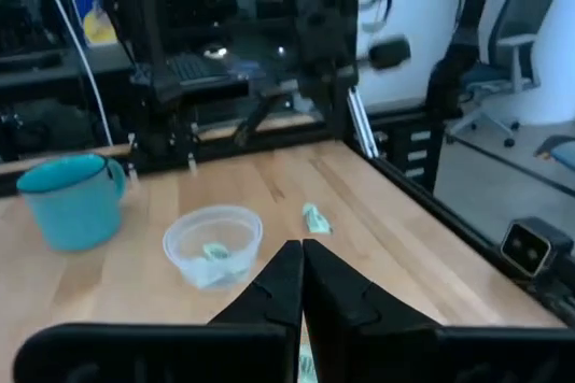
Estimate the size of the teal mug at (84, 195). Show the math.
True span ≈ 13.8 cm
Opposite edges: (36, 220), (124, 176)
Span in pixels = sqrt((124 - 36)^2 + (220 - 176)^2) = 98 px
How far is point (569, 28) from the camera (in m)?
2.35
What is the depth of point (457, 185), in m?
2.08
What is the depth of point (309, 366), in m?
0.29
